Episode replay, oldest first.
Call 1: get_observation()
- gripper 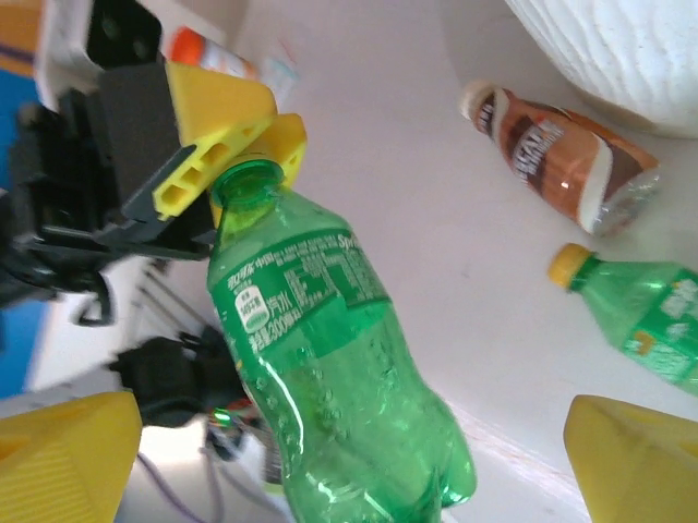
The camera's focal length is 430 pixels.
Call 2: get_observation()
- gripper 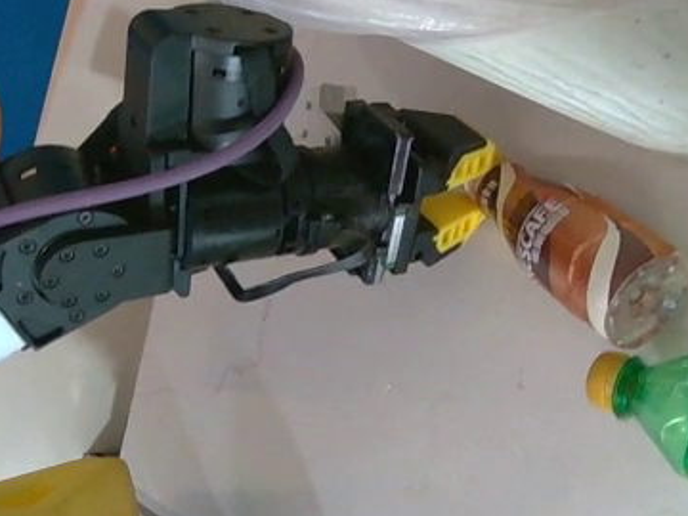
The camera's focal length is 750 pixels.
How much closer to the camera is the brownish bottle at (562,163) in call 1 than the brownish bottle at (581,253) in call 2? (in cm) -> 10.0 centimeters
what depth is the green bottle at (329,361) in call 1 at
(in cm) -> approx. 12.8 centimeters
